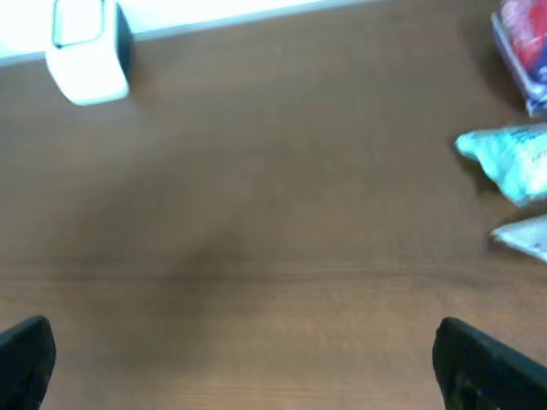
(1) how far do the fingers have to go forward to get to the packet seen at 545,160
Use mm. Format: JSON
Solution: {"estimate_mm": 199}
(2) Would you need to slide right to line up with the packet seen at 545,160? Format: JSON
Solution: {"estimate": true}
